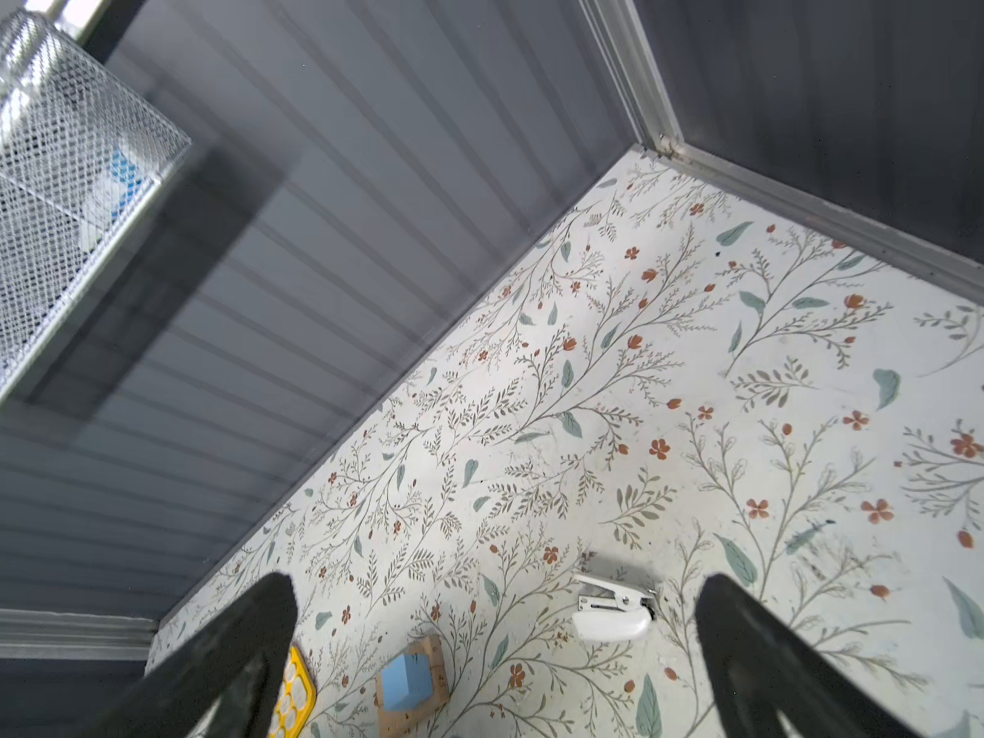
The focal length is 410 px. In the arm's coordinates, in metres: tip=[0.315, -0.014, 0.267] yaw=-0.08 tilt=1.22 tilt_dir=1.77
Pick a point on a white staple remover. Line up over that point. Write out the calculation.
White staple remover: at (611, 614)
Going straight down, the gripper lands at: (737, 661)
Error right in the image ≈ -0.069 m
Error up in the image ≈ 0.028 m
Image right, in the arm's axes = (cos(yaw), sin(yaw)) = (cos(-0.08), sin(-0.08)) = (0.997, -0.080)
Image up, in the arm's axes = (-sin(yaw), cos(yaw)) = (0.080, 0.997)
Move = error right × image right + error up × image up = -0.069 × (0.997, -0.080) + 0.028 × (0.080, 0.997) = (-0.067, 0.033) m
Target = tip + move = (0.315, -0.014) + (-0.067, 0.033) = (0.248, 0.019) m
Distance to move = √((-0.067)² + 0.033²) = 0.075 m
Lined up already (within 0.02 m)? 0.075 ≥ 0.02, so no
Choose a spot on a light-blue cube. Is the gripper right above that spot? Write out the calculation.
Light-blue cube: at (406, 680)
Going straight down, the gripper lands at: (737, 661)
Error right in the image ≈ -0.251 m
Error up in the image ≈ -0.004 m
Image right, in the arm's axes = (cos(yaw), sin(yaw)) = (cos(-0.08), sin(-0.08)) = (0.997, -0.080)
Image up, in the arm's axes = (-sin(yaw), cos(yaw)) = (0.080, 0.997)
Move = error right × image right + error up × image up = -0.251 × (0.997, -0.080) + (-0.004) × (0.080, 0.997) = (-0.251, 0.016) m
Target = tip + move = (0.315, -0.014) + (-0.251, 0.016) = (0.064, 0.002) m
Distance to move = √((-0.251)² + 0.016²) = 0.252 m
Lined up (within 0.02 m)? 0.252 ≥ 0.02, so no
